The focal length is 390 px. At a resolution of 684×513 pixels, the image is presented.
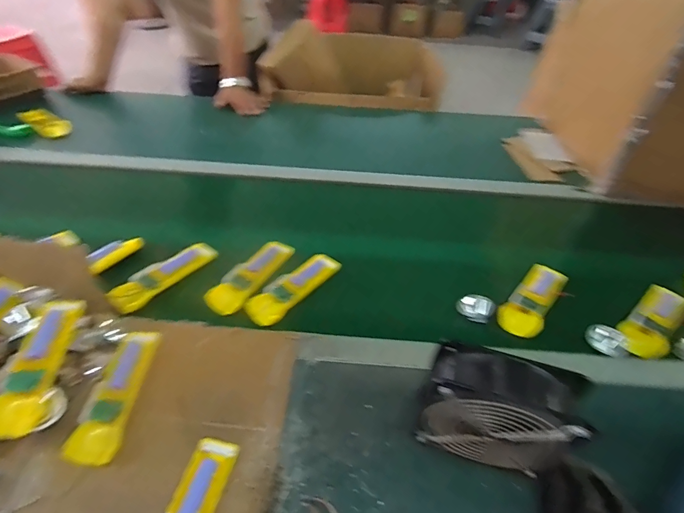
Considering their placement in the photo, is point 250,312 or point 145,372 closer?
point 145,372

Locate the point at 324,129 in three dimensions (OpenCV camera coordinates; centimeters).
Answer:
(-4.9, -34.5, 106.8)

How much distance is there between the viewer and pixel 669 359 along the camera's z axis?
19.82 inches

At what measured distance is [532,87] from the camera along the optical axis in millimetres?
1266

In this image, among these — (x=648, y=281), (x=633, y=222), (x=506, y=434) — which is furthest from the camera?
(x=633, y=222)

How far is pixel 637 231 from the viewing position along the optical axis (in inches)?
27.33

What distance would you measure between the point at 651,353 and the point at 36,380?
2.392 feet

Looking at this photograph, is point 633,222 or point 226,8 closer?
point 633,222

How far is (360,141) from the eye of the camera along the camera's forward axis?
1.053 meters

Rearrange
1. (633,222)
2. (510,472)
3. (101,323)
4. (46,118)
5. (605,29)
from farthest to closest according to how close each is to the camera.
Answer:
(605,29)
(46,118)
(633,222)
(101,323)
(510,472)

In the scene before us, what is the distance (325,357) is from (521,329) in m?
0.276

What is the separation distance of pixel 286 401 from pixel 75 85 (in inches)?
41.07

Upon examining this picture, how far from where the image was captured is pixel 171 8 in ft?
4.071

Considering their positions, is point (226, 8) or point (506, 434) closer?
point (506, 434)

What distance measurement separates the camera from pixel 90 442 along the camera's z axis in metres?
0.409

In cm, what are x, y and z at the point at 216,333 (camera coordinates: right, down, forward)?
(-17.1, 10.6, 53.4)

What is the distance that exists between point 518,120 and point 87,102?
1.121 metres

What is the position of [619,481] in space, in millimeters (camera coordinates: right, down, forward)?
(304, 247, 429)

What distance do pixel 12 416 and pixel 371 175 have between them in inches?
27.09

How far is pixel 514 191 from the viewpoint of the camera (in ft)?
2.471

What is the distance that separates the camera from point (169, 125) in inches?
42.71

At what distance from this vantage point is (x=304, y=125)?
3.502 feet

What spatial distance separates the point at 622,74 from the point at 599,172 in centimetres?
37.9
